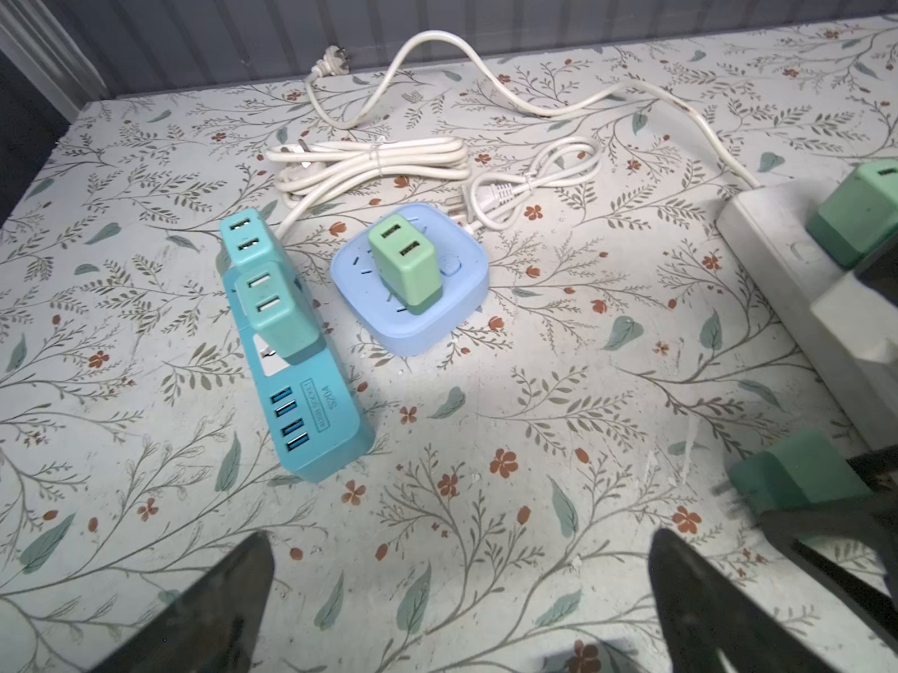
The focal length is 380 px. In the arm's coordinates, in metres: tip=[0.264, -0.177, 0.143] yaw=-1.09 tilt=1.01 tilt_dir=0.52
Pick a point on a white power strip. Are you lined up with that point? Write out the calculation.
White power strip: pixel (894, 402)
Going straight down, the gripper lands at: (471, 568)
Error right in the picture ≈ 0.234 m
Error up in the picture ≈ 0.070 m
Picture right, in the arm's axes = (cos(yaw), sin(yaw)) = (cos(-1.09), sin(-1.09)) = (0.462, -0.887)
Picture up, in the arm's axes = (-sin(yaw), cos(yaw)) = (0.887, 0.462)
Move = error right × picture right + error up × picture up = 0.234 × (0.462, -0.887) + 0.070 × (0.887, 0.462) = (0.170, -0.175) m
Goal = tip + move = (0.264, -0.177) + (0.170, -0.175) = (0.434, -0.352) m
Distance to move = √(0.170² + (-0.175)²) = 0.244 m
Lined up (within 0.02 m)? 0.244 ≥ 0.02, so no
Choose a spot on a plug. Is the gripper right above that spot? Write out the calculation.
Plug: pixel (404, 253)
Going straight down, the gripper lands at: (471, 568)
Error right in the picture ≈ -0.032 m
Error up in the picture ≈ 0.145 m
Picture right, in the arm's axes = (cos(yaw), sin(yaw)) = (cos(-1.09), sin(-1.09)) = (0.462, -0.887)
Picture up, in the arm's axes = (-sin(yaw), cos(yaw)) = (0.887, 0.462)
Move = error right × picture right + error up × picture up = -0.032 × (0.462, -0.887) + 0.145 × (0.887, 0.462) = (0.114, 0.095) m
Goal = tip + move = (0.264, -0.177) + (0.114, 0.095) = (0.378, -0.082) m
Distance to move = √(0.114² + 0.095²) = 0.148 m
Lined up (within 0.02 m)? 0.148 ≥ 0.02, so no
